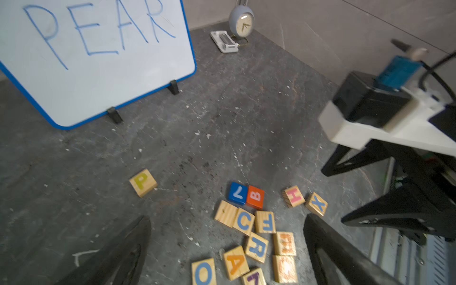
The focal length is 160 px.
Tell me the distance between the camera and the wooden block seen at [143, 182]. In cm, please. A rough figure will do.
26
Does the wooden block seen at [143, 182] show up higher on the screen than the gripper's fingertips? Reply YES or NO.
YES
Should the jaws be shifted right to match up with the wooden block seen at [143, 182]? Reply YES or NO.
NO
